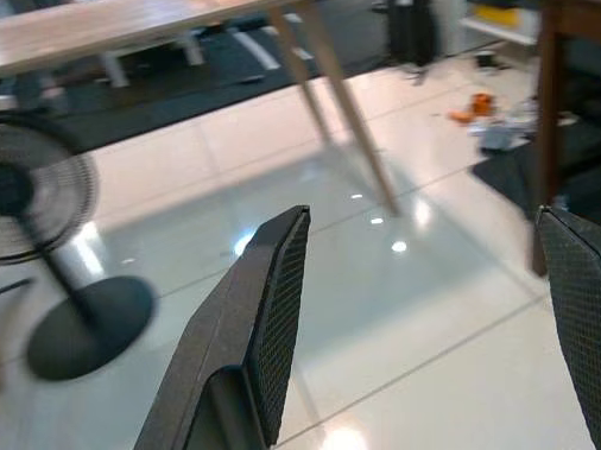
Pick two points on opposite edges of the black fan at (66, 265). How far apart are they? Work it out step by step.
Real size ≈ 56.4 cm
Endpoints: (10, 112), (103, 364)
Apparent size = √((103 − 10)² + (364 − 112)²) = 269 px
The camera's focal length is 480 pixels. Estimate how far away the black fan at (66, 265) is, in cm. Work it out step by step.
Distance from the camera = focal length × real size / apparent size = 480 × 56.4 / 269 = 100.6 cm
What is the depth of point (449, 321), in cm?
101.9
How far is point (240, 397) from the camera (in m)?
0.066
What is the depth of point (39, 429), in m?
0.932
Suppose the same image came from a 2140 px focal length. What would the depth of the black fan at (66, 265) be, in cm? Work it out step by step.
Distance from the camera = focal length × real size / apparent size = 2140 × 56.4 / 269 = 448.7 cm
